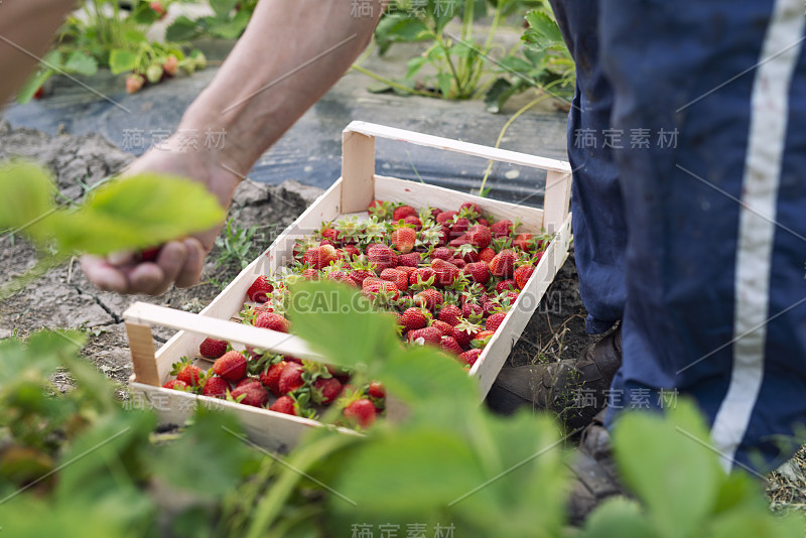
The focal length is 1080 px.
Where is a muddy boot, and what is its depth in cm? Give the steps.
Pixel: (561, 384)
Edge pixels: (488, 405), (621, 365)
Size in the image = √((621 − 488)² + (405 − 365)²) = 139 px
Real size ≈ 14.6 cm
Depth = focal length × real size ÷ size in the image = 1080 × 14.6 ÷ 139 = 113.4 cm
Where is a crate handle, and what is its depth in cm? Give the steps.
Pixel: (366, 167)
Edge pixels: (342, 155), (569, 183)
Size in the image = √((569 − 342)² + (183 − 155)²) = 229 px
Real size ≈ 27.5 cm
Depth = focal length × real size ÷ size in the image = 1080 × 27.5 ÷ 229 = 129.7 cm
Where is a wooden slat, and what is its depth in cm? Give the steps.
Pixel: (457, 147)
Edge pixels: (349, 125), (570, 169)
Size in the image = √((570 − 349)² + (169 − 125)²) = 225 px
Real size ≈ 25.9 cm
Depth = focal length × real size ÷ size in the image = 1080 × 25.9 ÷ 225 = 124.3 cm
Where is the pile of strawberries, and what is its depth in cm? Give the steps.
Pixel: (398, 279)
Edge pixels: (180, 388), (549, 237)
Size in the image = √((549 − 180)² + (388 − 237)²) = 399 px
Real size ≈ 44.2 cm
Depth = focal length × real size ÷ size in the image = 1080 × 44.2 ÷ 399 = 119.6 cm
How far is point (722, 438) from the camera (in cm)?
87.7
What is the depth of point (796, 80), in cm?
81.1
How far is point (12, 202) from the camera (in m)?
0.644
